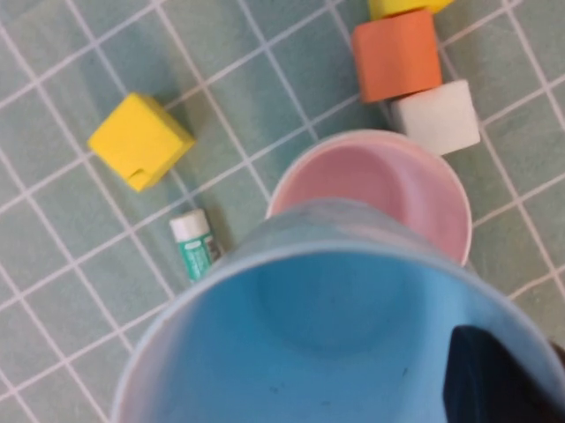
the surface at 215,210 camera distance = 12.1 in
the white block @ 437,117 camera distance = 10.4 in
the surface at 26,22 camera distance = 11.5 in
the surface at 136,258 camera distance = 12.3 in
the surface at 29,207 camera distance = 12.2 in
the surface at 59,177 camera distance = 12.0 in
